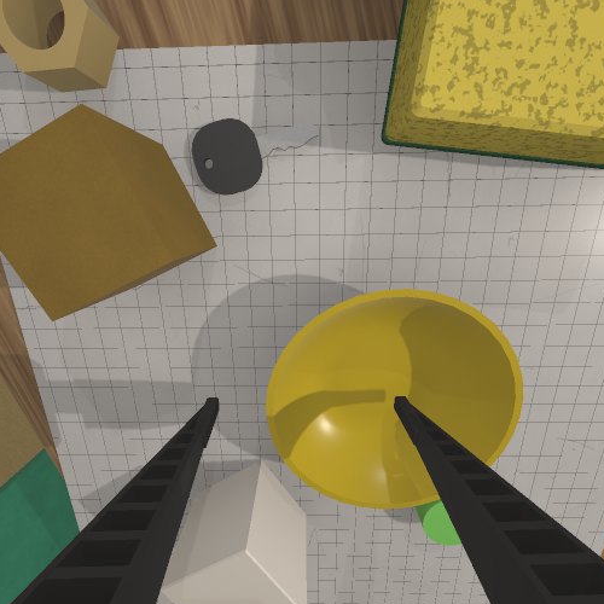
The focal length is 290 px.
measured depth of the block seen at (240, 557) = 120 mm
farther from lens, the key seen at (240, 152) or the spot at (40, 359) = The spot at (40, 359)
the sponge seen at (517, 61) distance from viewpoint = 79 mm
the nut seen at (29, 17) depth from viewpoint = 100 mm
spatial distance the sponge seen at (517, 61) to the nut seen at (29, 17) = 161 mm
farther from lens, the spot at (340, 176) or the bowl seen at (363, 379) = The bowl seen at (363, 379)
